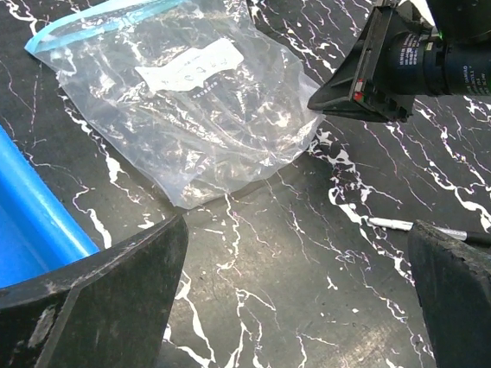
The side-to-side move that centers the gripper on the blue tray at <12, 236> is 24.3 centimetres left.
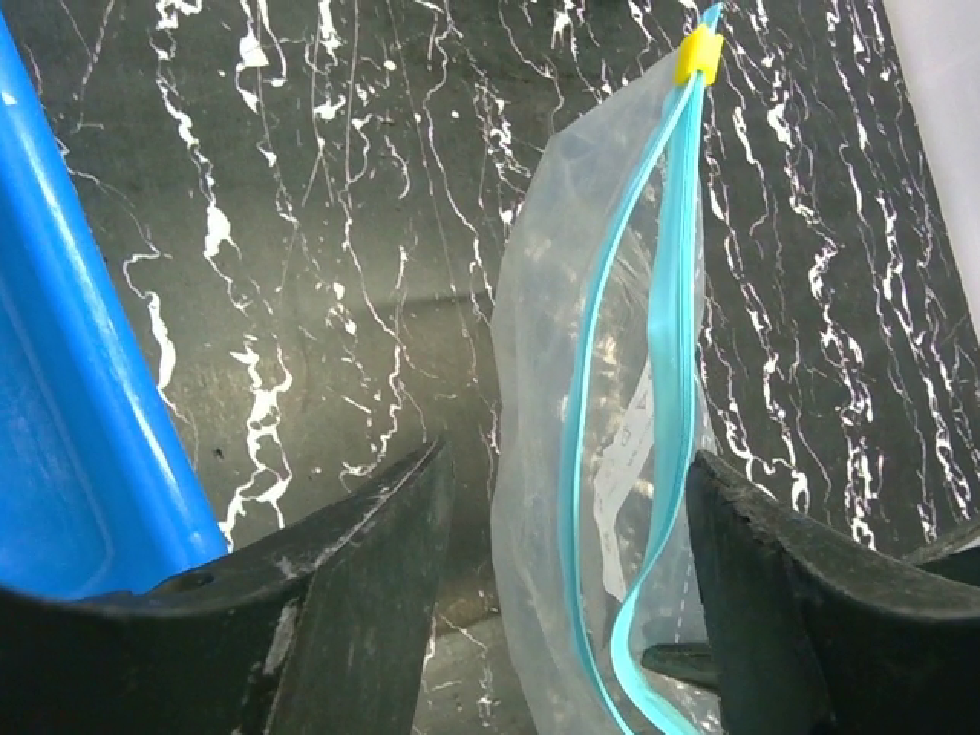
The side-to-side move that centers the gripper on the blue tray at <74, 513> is 22.6 centimetres left.
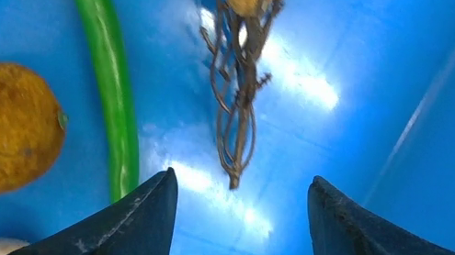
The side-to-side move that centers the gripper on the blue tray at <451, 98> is 11.3 centimetres right.
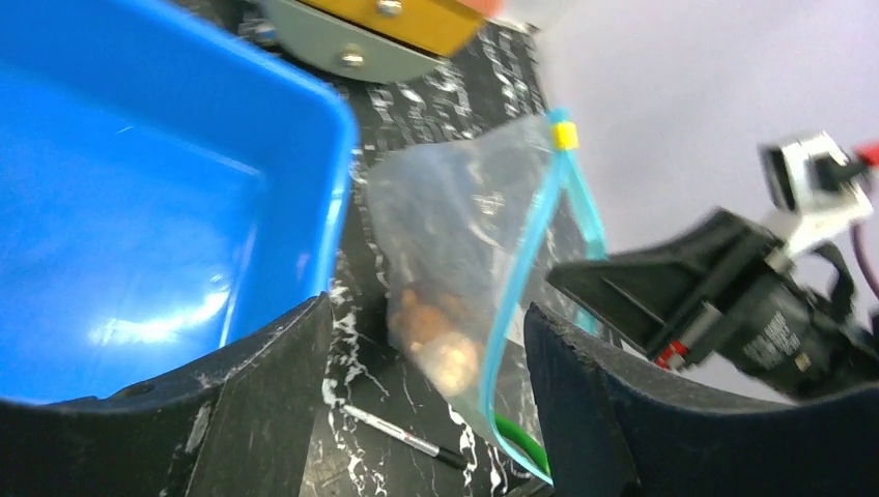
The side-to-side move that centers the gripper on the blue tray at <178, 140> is 23.3 centimetres left.
